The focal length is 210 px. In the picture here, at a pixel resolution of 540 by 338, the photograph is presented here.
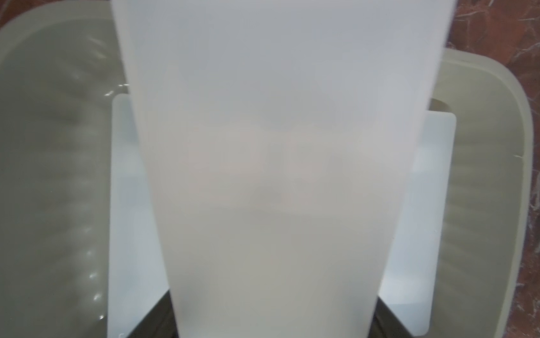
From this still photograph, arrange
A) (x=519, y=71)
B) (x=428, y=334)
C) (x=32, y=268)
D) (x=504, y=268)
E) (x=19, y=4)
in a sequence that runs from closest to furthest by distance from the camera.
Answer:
(x=32, y=268) < (x=19, y=4) < (x=504, y=268) < (x=428, y=334) < (x=519, y=71)

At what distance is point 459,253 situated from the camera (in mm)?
202

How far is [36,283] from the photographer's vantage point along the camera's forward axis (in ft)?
0.443

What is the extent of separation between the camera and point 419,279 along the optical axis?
0.654ft

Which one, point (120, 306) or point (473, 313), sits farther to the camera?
point (473, 313)

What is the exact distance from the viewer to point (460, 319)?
196mm

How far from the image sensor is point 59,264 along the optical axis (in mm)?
149

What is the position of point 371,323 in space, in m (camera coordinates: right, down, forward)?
(0.030, 0.042, 0.063)

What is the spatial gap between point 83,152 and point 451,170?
312mm

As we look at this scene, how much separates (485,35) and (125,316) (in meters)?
0.402

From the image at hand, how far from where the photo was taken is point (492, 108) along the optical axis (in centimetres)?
16.6

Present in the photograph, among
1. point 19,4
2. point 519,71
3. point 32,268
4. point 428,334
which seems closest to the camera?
point 32,268

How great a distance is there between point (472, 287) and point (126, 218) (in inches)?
11.50

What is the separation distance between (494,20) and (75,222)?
41.6 centimetres

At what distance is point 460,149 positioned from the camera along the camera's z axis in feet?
0.639

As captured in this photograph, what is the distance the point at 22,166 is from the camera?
4.82 inches

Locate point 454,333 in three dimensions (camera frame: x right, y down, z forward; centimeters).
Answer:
(16.8, 14.0, 19.7)

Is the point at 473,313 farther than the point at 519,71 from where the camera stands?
No

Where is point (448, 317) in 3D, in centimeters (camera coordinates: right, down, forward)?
(16.9, 13.2, 20.4)

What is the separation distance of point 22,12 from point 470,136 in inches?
14.20

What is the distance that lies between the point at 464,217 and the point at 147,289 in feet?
0.904

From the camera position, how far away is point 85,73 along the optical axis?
0.451ft
